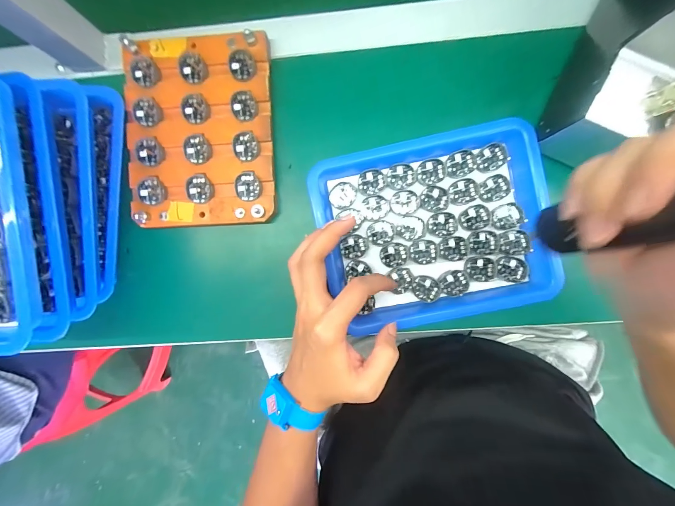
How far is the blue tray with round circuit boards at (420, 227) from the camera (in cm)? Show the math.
Endpoints: (315, 224), (545, 176)
Physical size ≈ 22.8 cm
Size in pixels = √((545 - 315)² + (224 - 176)²) = 235 px
Focal length ≈ 300 px
Depth = focal length × physical size / size in pixels = 300 × 22.8 / 235 = 29.1 cm
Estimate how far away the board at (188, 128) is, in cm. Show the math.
Endpoints: (198, 35), (198, 226)
Physical size ≈ 18.9 cm
Size in pixels = 226 - 35 = 191 px
Depth = focal length × physical size / size in pixels = 300 × 18.9 / 191 = 29.7 cm
